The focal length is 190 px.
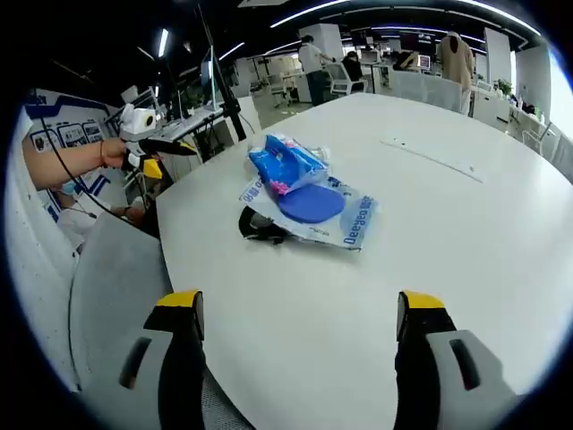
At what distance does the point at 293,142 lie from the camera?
37.0 cm

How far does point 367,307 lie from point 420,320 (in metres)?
0.139

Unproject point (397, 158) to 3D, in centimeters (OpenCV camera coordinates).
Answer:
(23.7, -11.9, 38.3)

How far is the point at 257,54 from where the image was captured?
167.14 inches

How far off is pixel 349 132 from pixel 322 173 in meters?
0.298

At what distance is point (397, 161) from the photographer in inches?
14.69

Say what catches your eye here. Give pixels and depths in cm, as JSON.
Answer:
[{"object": "packet", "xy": [288, 163], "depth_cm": 32.2}]

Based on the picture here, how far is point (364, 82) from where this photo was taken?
235.3cm

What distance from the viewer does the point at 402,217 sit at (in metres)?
0.266

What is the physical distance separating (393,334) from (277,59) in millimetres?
6334

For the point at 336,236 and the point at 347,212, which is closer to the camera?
the point at 336,236

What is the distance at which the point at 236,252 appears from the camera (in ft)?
0.949

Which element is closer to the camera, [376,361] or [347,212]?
[376,361]

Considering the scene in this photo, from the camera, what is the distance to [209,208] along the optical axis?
39.6 cm

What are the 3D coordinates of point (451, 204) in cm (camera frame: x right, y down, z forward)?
(27.8, -0.8, 25.3)

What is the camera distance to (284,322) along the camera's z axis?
19.6 cm

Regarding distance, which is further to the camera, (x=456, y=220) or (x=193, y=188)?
(x=193, y=188)

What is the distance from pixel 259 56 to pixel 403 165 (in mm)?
6106
